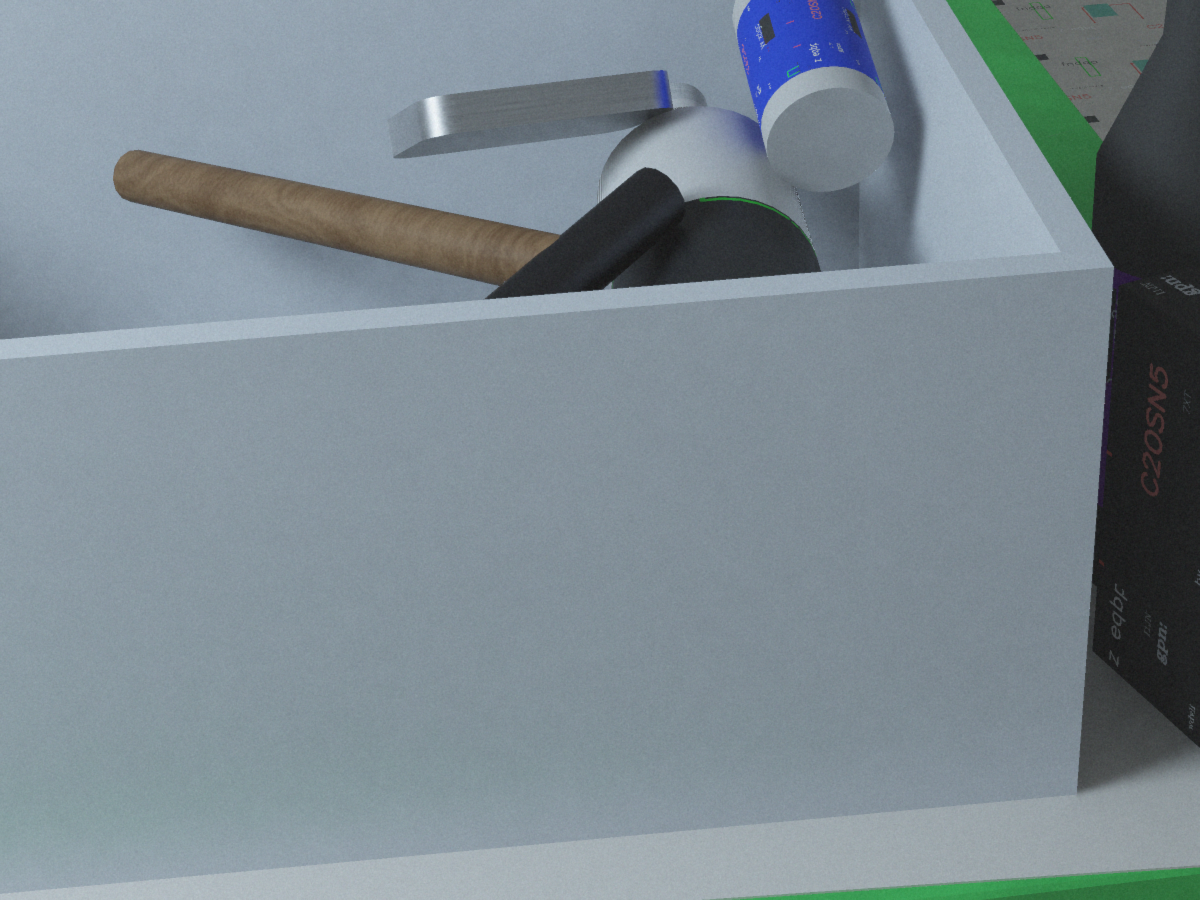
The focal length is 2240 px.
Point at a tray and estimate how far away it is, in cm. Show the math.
Pixel: (528, 113)
Edge pixels: (389, 131), (670, 96)
Apparent span = sqrt((670 - 389)^2 + (131 - 96)^2) = 283 px
Actual span: about 12.2 cm
Distance from the camera = focal length * actual span / apparent span = 2240 * 12.2 / 283 = 96.6 cm
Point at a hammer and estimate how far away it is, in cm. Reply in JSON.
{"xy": [418, 227], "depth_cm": 91.5}
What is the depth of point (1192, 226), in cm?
85.4
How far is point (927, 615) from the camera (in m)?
0.794
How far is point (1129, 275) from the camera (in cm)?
87.7
